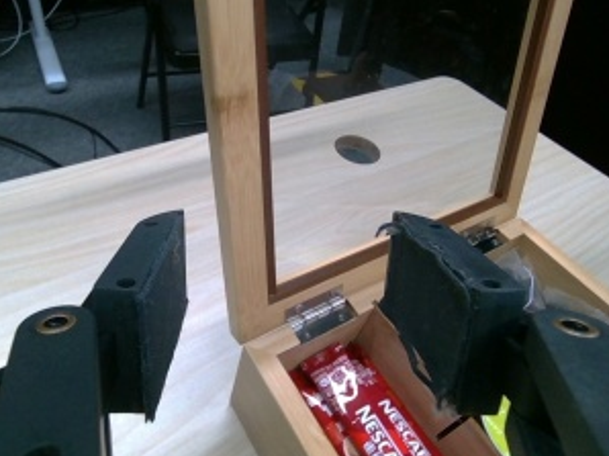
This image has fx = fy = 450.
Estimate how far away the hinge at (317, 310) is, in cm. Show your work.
Real size ≈ 1.8 cm
Edge pixels: (312, 299), (327, 330)
Apparent size = √((327 - 312)² + (330 - 299)²) = 34 px
Distance from the camera = focal length × real size / apparent size = 450 × 1.8 / 34 = 23.8 cm
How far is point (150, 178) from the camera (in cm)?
40.4
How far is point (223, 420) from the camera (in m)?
0.27
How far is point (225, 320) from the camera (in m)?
0.32
